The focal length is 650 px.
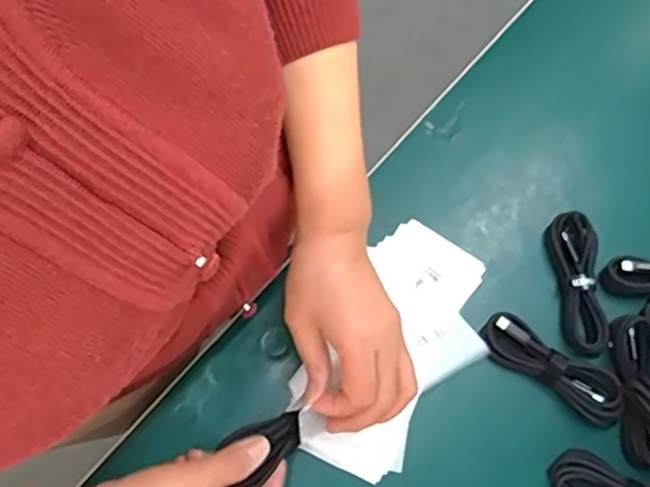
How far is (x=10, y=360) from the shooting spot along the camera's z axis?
0.21 meters

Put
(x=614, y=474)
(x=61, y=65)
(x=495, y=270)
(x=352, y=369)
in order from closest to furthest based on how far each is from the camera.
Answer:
(x=61, y=65) < (x=352, y=369) < (x=614, y=474) < (x=495, y=270)

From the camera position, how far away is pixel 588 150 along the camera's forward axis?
0.62 m

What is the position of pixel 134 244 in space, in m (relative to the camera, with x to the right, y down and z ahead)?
(-0.066, 0.000, 0.225)

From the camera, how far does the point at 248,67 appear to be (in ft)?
0.76

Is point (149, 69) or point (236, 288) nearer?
point (149, 69)

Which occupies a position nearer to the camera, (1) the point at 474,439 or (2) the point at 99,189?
(2) the point at 99,189

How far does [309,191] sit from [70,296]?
22.0 cm

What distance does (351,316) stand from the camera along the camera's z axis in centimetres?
39.8

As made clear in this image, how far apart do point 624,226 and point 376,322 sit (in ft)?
1.04

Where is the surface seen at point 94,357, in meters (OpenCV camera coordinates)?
(-0.081, 0.040, 0.227)

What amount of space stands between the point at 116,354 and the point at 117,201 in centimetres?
6.0

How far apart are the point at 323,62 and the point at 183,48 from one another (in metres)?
0.20

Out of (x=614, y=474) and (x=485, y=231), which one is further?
(x=485, y=231)

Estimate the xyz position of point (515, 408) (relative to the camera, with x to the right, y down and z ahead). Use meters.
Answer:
(0.148, 0.129, 0.517)

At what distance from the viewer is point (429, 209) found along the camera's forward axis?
1.820ft

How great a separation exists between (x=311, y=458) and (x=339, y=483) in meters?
0.03

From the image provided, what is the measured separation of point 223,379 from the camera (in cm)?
51.4

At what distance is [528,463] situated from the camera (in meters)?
0.50

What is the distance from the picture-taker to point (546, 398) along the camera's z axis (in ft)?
1.71

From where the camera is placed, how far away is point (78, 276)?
21.6cm

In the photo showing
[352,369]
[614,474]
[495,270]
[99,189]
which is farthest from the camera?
[495,270]

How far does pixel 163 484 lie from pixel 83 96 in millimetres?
270
